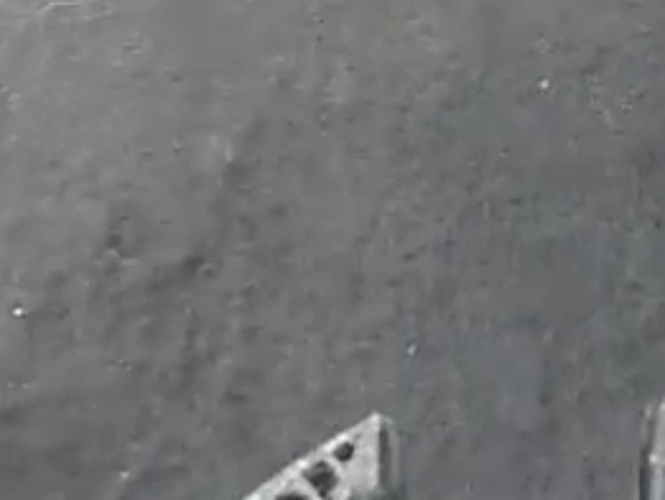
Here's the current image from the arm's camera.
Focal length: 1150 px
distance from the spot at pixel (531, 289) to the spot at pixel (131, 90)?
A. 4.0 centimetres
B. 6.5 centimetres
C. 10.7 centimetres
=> C
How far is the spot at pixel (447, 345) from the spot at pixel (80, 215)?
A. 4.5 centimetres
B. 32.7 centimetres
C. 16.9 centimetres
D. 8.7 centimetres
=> D
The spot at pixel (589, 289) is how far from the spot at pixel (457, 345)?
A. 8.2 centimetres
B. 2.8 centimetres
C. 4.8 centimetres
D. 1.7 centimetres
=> B
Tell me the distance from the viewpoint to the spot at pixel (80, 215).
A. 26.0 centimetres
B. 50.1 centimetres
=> A
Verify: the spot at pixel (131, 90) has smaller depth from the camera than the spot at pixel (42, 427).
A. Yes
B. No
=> B
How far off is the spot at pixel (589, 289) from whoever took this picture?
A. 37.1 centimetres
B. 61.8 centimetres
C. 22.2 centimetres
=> C
